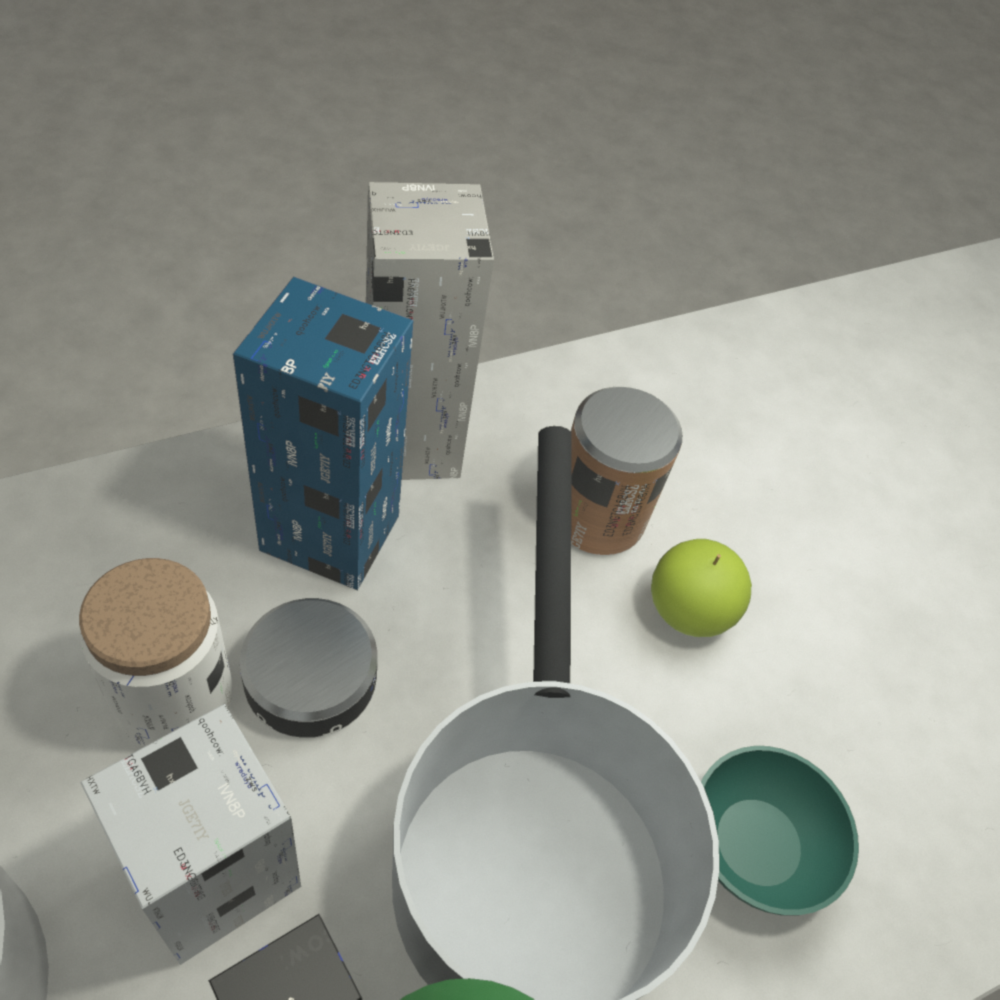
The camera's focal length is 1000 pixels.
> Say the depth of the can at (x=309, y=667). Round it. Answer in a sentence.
Seen from the camera, the can at (x=309, y=667) lies at a depth of 0.62 metres.
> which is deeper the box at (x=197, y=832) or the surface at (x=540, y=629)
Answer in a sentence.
When the box at (x=197, y=832) and the surface at (x=540, y=629) are compared by camera distance, the farther is the surface at (x=540, y=629).
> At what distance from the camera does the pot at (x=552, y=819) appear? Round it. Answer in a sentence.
The pot at (x=552, y=819) appears at a camera distance of 0.61 metres.
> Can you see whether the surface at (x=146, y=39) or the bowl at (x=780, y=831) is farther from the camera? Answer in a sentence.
Looking at the surface at (x=146, y=39) and the bowl at (x=780, y=831), the one further back is the surface at (x=146, y=39).
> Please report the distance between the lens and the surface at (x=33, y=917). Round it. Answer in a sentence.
In camera coordinates, the surface at (x=33, y=917) has a depth of 0.53 metres.
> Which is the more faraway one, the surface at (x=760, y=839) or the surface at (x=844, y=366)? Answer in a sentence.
Depth comparison of the surface at (x=760, y=839) and the surface at (x=844, y=366): the farther is the surface at (x=844, y=366).
